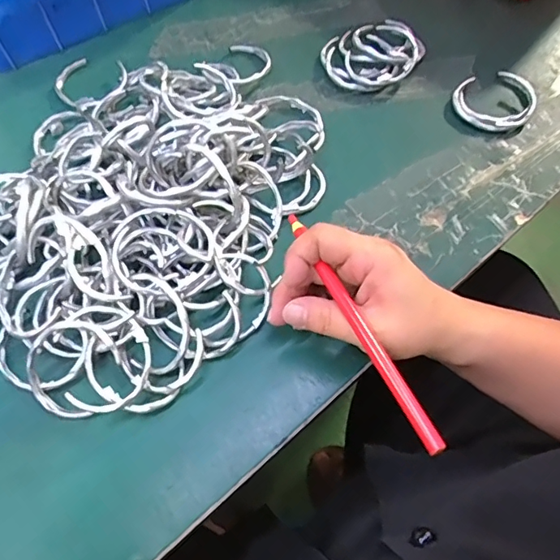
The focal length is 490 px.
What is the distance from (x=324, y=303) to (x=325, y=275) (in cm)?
1.8

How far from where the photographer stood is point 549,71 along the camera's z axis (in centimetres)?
44.8

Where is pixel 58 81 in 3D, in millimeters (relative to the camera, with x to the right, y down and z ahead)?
(-201, -180, 445)

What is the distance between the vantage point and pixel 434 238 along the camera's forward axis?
0.376 metres

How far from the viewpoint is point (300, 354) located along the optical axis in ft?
1.121

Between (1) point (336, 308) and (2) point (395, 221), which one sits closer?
(1) point (336, 308)

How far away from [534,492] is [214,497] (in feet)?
0.588

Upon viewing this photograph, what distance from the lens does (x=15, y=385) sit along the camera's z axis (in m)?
0.327

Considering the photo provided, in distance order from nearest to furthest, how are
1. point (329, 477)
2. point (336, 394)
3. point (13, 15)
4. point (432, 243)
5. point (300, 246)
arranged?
point (300, 246), point (336, 394), point (432, 243), point (13, 15), point (329, 477)

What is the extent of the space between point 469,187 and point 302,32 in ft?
0.728

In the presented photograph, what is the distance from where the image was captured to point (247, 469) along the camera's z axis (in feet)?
1.012

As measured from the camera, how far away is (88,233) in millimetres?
315

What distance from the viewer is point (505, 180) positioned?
397 mm

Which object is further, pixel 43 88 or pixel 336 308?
pixel 43 88

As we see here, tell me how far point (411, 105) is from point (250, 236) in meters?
0.193

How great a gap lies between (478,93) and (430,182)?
10.7 centimetres

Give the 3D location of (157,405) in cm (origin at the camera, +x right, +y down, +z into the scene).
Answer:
(-7.9, 8.1, 31.5)

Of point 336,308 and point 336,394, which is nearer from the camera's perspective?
point 336,308

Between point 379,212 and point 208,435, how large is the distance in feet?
0.693

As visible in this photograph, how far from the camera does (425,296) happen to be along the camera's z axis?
293mm

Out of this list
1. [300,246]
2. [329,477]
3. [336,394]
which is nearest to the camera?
[300,246]

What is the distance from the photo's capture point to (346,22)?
470mm

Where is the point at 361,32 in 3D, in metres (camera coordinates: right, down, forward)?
(0.075, -0.228, 0.453)
